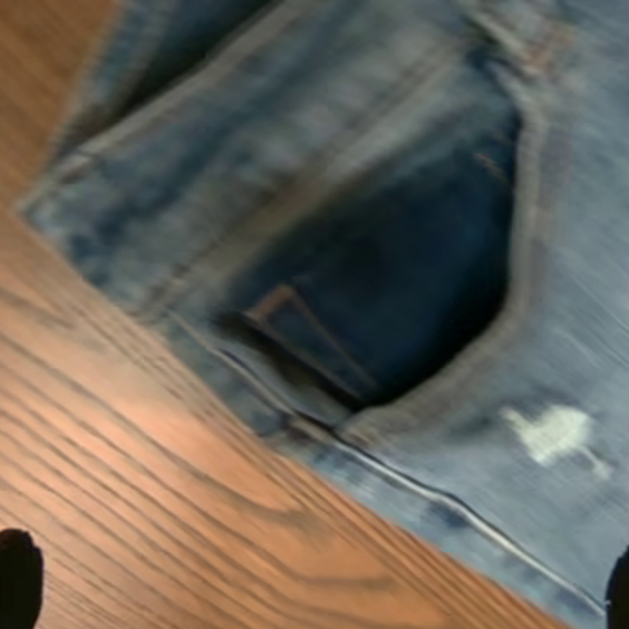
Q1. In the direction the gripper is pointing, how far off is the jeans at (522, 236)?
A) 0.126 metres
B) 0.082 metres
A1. B

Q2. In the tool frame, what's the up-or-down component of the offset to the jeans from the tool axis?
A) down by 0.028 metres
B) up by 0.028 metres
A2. B

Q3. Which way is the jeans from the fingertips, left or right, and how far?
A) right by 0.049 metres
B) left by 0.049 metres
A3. A

